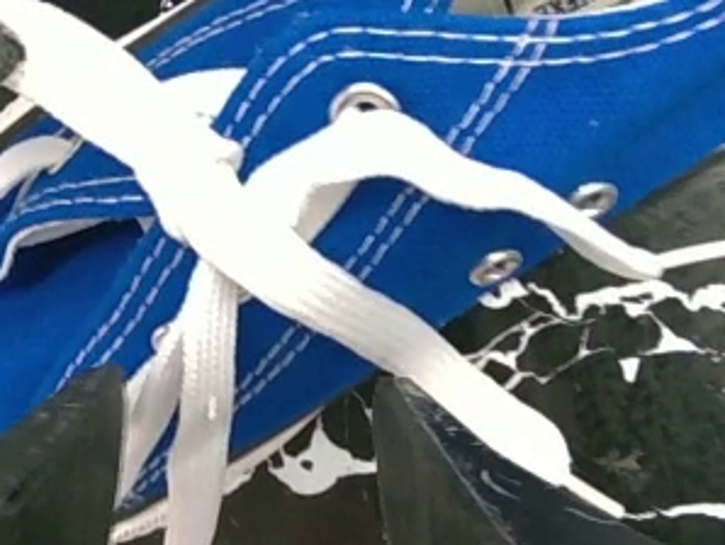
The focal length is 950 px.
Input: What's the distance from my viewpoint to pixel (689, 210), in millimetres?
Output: Somewhere near 182 millimetres.
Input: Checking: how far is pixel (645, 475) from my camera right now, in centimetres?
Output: It's roughly 19 centimetres from the lens.
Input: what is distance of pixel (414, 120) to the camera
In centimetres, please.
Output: 13 centimetres from the camera.
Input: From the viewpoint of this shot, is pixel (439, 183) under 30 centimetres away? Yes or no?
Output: yes
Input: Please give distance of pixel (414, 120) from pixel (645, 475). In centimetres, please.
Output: I get 10 centimetres.
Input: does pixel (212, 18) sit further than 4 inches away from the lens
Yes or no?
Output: yes
